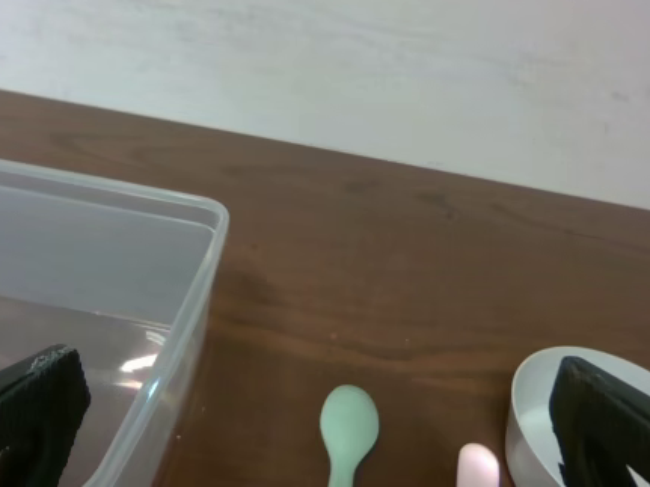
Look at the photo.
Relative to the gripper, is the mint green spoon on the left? No
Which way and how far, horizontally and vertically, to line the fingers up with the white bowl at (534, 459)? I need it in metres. right 0.108, down 0.134
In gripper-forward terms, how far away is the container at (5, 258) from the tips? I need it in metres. 0.199
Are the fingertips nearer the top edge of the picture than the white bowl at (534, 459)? Yes
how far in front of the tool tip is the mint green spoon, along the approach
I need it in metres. 0.134
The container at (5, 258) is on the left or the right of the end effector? left
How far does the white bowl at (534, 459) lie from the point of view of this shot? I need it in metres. 0.235
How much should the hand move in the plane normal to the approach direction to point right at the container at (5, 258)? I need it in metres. left 0.198, down 0.085
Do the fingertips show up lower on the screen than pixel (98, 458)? No
